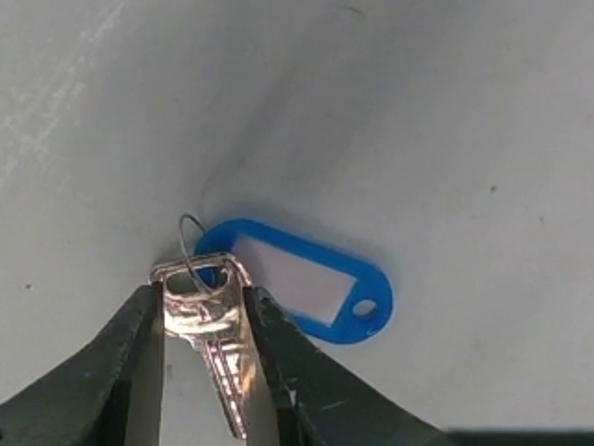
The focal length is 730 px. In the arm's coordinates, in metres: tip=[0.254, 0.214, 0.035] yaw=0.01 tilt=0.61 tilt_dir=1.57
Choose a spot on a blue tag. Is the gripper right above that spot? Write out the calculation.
Blue tag: pixel (313, 280)
Spot straight below the gripper: (201, 265)
Error right in the picture ≈ 0.027 m
Error up in the picture ≈ -0.004 m
Picture right, in the arm's axes = (cos(yaw), sin(yaw)) = (cos(0.01), sin(0.01)) = (1.000, 0.010)
Picture up, in the arm's axes = (-sin(yaw), cos(yaw)) = (-0.010, 1.000)
Move = error right × picture right + error up × picture up = 0.027 × (1.000, 0.010) + (-0.004) × (-0.010, 1.000) = (0.027, -0.004) m
Goal = tip + move = (0.254, 0.214) + (0.027, -0.004) = (0.281, 0.210) m
Length of the move = √(0.027² + (-0.004)²) = 0.027 m
Lined up (within 0.02 m)? 0.027 ≥ 0.02, so no
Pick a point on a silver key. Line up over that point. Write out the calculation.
Silver key: pixel (215, 332)
Spot straight below the gripper: (201, 265)
Error right in the picture ≈ 0.004 m
Error up in the picture ≈ -0.017 m
Picture right, in the arm's axes = (cos(yaw), sin(yaw)) = (cos(0.01), sin(0.01)) = (1.000, 0.010)
Picture up, in the arm's axes = (-sin(yaw), cos(yaw)) = (-0.010, 1.000)
Move = error right × picture right + error up × picture up = 0.004 × (1.000, 0.010) + (-0.017) × (-0.010, 1.000) = (0.004, -0.017) m
Goal = tip + move = (0.254, 0.214) + (0.004, -0.017) = (0.258, 0.197) m
Length of the move = √(0.004² + (-0.017)²) = 0.017 m
Lined up already (within 0.02 m)? 0.017 < 0.02, so yes
